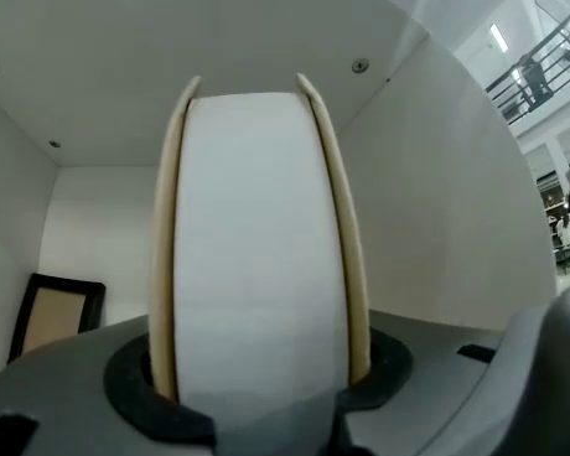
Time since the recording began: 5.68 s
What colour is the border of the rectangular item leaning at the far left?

The border is black.

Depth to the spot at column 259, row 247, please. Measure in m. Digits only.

0.072

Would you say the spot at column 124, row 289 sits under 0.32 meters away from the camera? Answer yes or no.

yes

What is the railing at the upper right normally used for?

It is used to keep people from falling over an edge.

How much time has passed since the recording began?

5.68 seconds have passed since the recording began.

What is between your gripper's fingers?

A smooth white object

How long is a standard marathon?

A standard marathon is about 42.2 kilometres long.

